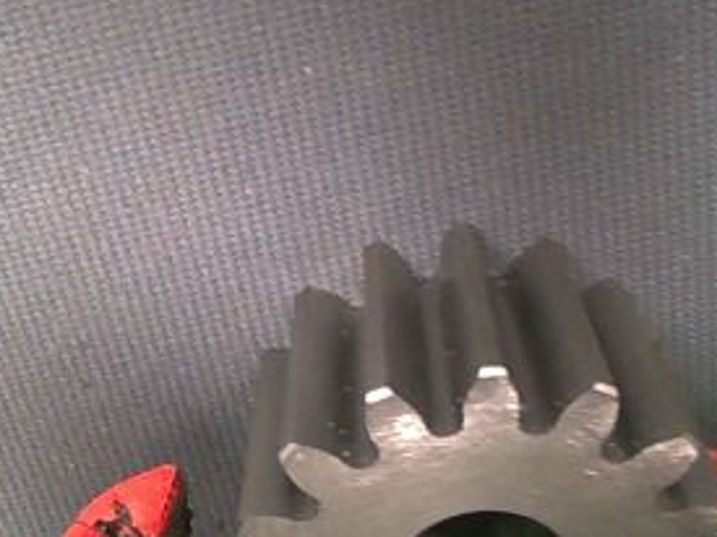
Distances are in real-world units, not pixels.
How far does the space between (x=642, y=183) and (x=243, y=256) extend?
3.9cm

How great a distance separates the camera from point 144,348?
0.104 meters

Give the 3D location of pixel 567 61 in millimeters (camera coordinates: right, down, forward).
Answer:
(18, -18, 88)

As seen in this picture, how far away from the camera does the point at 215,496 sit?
11.4 cm

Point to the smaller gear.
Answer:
(475, 530)

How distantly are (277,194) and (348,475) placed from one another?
0.030m

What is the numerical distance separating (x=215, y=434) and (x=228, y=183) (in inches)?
1.18

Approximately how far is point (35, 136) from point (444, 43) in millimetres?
39

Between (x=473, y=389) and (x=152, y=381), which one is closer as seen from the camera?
(x=473, y=389)

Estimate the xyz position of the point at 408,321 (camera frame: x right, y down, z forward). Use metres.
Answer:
(0.004, 0.005, 0.088)

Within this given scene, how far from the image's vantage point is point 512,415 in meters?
0.075

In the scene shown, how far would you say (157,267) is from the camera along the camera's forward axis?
3.90 inches

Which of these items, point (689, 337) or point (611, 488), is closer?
point (611, 488)

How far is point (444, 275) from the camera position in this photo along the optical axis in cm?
9.3

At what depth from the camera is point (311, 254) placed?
9.8 centimetres

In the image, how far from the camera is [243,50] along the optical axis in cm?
8.8

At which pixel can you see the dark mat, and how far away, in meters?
(24, 105), 0.090 meters

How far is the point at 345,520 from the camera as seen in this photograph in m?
0.079
